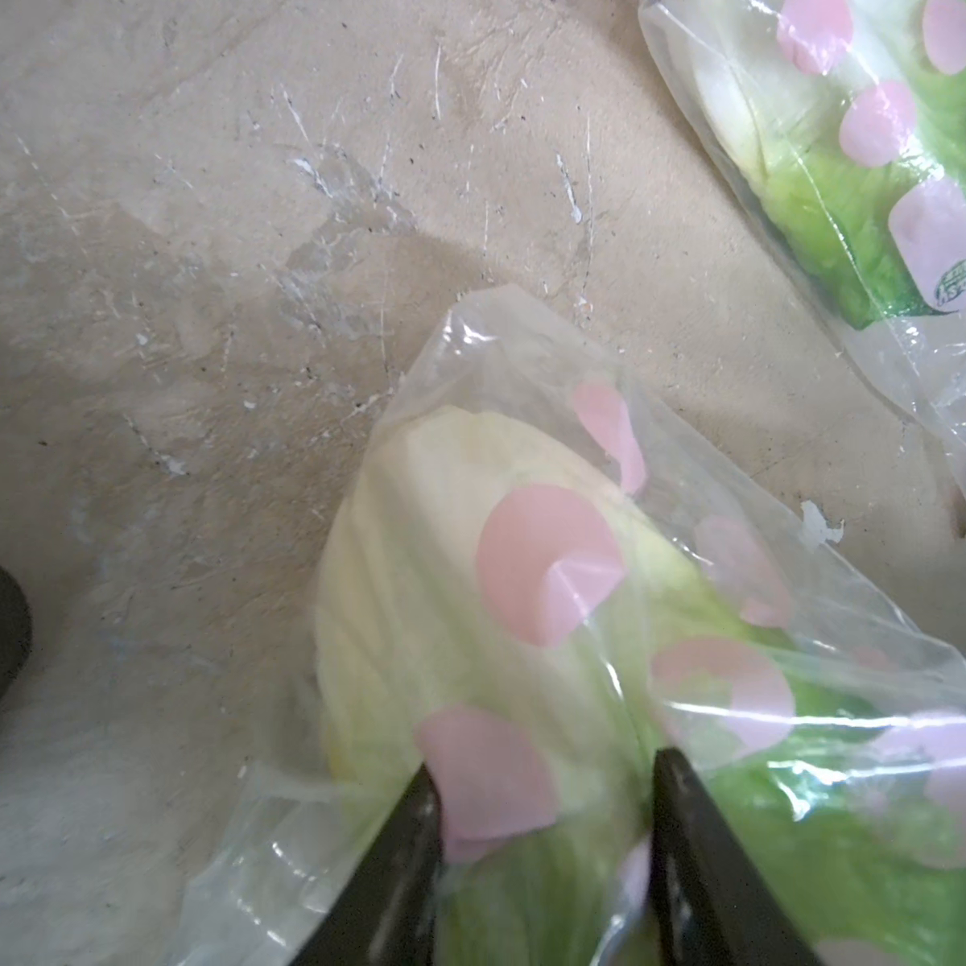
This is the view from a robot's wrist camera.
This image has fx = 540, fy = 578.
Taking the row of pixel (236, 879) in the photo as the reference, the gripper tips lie above it.
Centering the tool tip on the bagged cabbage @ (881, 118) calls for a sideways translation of 4.5in right.
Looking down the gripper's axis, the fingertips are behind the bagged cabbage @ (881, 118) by 6.5in.
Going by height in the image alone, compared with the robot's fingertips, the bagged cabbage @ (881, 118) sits higher.
